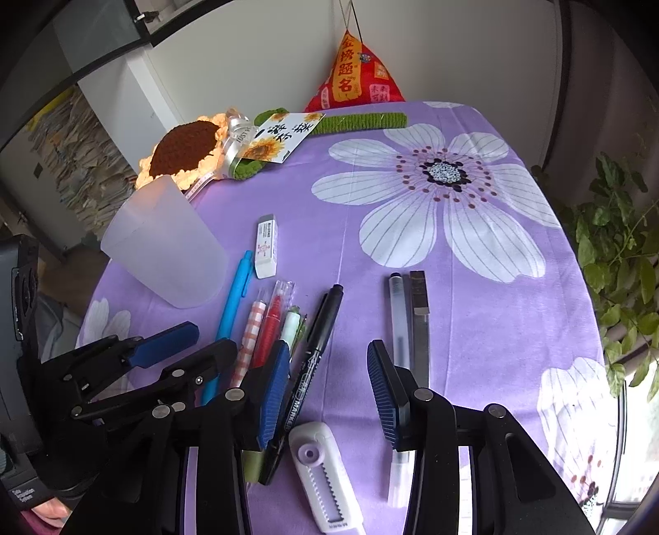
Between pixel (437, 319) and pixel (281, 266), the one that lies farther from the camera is pixel (281, 266).
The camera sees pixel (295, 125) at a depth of eleven inches.
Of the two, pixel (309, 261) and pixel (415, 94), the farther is pixel (415, 94).
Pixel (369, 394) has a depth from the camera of five inches.
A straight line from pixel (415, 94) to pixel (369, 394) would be twenty-five inches long.
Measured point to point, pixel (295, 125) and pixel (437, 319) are eleven inches apart.
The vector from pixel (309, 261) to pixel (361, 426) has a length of five inches.
